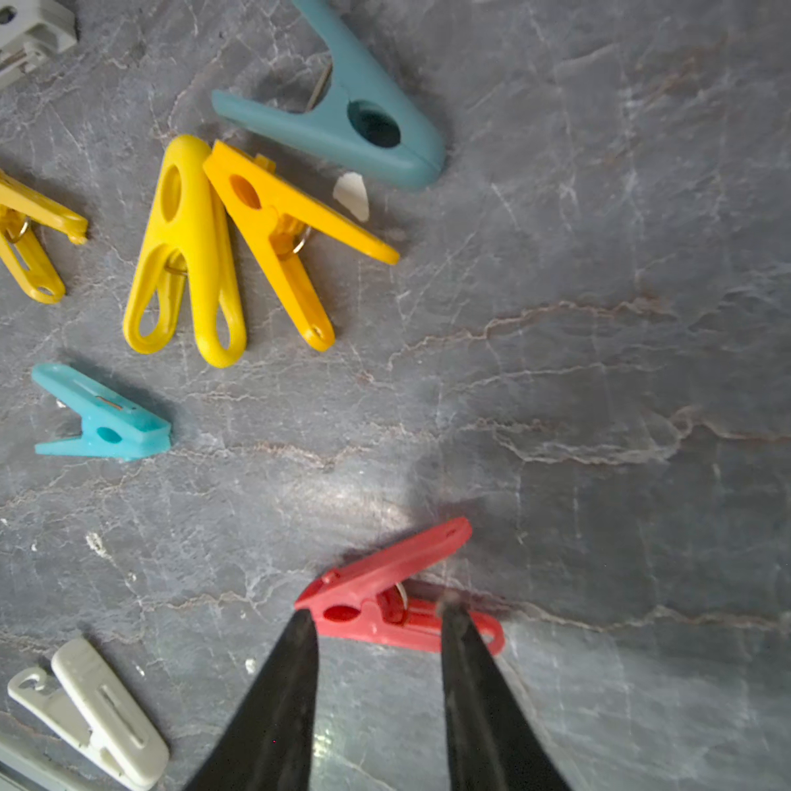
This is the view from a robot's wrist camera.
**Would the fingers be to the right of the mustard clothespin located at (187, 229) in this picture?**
yes

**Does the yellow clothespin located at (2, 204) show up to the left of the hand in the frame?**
yes

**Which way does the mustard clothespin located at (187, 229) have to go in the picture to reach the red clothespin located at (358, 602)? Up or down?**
down

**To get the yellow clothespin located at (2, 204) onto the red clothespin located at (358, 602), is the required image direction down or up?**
down

